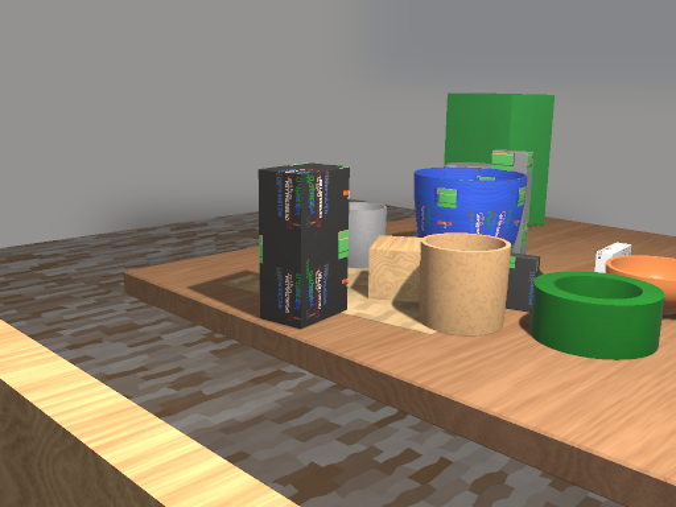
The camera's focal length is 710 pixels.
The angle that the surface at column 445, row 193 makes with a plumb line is 2 deg.
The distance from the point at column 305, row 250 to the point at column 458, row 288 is 14.3 cm.
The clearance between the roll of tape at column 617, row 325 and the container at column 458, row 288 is 2.3 cm.
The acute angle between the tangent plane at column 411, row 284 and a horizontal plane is 90 deg.
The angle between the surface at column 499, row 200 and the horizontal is 87 deg.
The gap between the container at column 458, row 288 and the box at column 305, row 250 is 7.2 cm.
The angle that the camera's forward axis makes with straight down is 77 deg.
